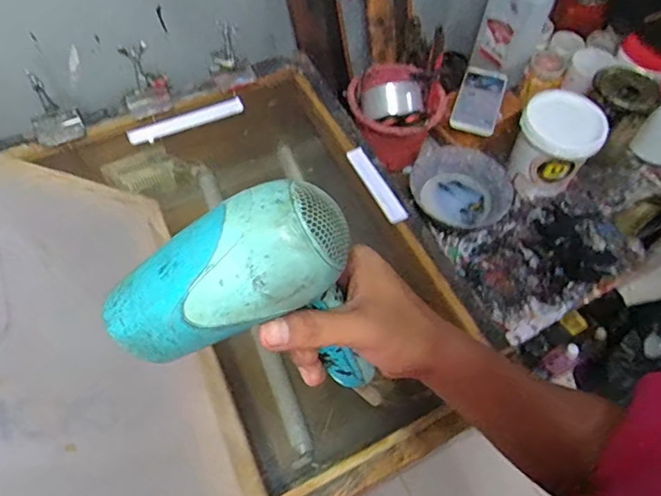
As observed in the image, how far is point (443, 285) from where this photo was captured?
61.9 cm

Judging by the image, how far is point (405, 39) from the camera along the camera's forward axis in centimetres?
92.0

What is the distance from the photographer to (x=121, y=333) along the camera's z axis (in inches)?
11.34

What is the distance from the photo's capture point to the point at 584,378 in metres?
1.345

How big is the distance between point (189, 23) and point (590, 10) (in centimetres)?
65.7

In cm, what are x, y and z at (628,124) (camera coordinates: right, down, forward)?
(46.1, -19.1, 81.0)

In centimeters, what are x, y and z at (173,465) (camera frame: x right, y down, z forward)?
(-12.5, 17.3, 41.6)

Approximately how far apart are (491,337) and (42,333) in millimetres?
452

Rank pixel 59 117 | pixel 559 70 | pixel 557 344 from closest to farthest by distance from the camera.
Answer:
pixel 59 117 → pixel 559 70 → pixel 557 344

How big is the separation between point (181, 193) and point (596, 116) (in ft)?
2.086

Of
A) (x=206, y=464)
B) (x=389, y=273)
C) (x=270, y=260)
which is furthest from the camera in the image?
(x=206, y=464)

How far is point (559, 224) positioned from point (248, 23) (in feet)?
1.962

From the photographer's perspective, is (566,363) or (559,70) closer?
(559,70)

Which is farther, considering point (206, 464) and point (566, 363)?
point (566, 363)

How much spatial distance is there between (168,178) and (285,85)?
0.749ft

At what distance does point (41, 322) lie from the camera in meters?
0.409

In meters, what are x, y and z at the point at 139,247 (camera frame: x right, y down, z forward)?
(-0.201, 0.000, 0.551)

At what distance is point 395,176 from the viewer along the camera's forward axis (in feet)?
2.950

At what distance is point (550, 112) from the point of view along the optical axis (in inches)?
31.17

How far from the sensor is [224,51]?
2.508 feet

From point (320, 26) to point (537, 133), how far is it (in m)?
0.385

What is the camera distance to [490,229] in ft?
2.678

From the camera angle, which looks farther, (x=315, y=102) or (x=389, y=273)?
(x=315, y=102)
